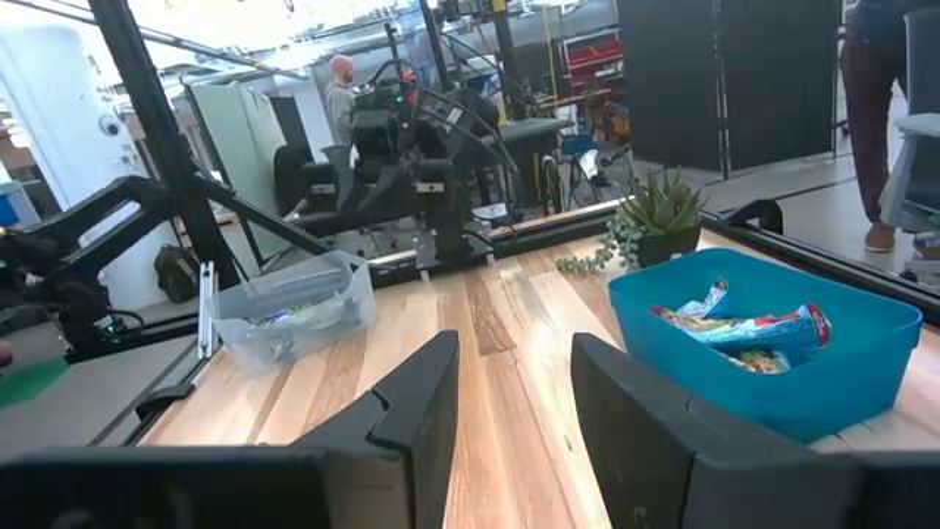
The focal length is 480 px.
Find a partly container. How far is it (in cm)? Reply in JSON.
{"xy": [315, 310], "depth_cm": 59.5}
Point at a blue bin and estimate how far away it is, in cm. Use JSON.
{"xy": [840, 384], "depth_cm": 28.5}
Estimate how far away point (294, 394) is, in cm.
51.0
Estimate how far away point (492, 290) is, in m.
0.66
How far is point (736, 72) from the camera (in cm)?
339.8
